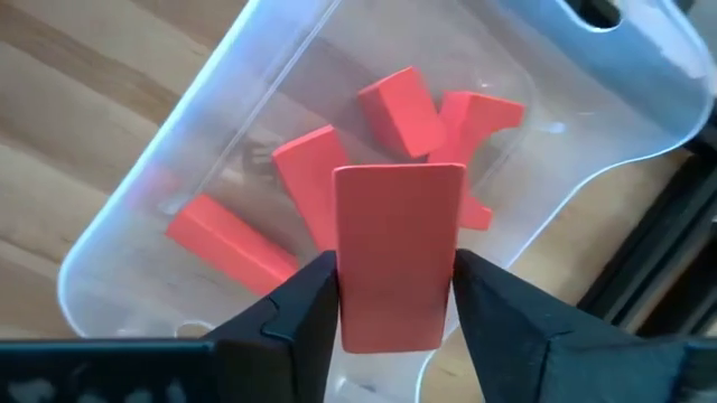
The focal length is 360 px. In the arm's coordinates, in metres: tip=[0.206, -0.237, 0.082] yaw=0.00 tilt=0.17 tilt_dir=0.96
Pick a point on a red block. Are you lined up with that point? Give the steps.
Red block: pixel (399, 252)
Where the gripper would land: (400, 264)
Offset right in the picture ≈ -0.003 m
Offset up in the picture ≈ 0.010 m
Picture right, in the arm's axes = (cos(yaw), sin(yaw)) = (cos(0.00), sin(0.00)) = (1.000, 0.000)
Picture up, in the arm's axes = (-sin(yaw), cos(yaw)) = (0.000, 1.000)
Move = offset right × picture right + offset up × picture up = -0.003 × (1.000, 0.000) + 0.010 × (0.000, 1.000) = (-0.003, 0.010) m
Target = tip + move = (0.206, -0.237) + (-0.003, 0.010) = (0.203, -0.227) m
Length of the move = √((-0.003)² + 0.010²) = 0.010 m
Lined up (within 0.02 m)? 0.010 < 0.02, so yes
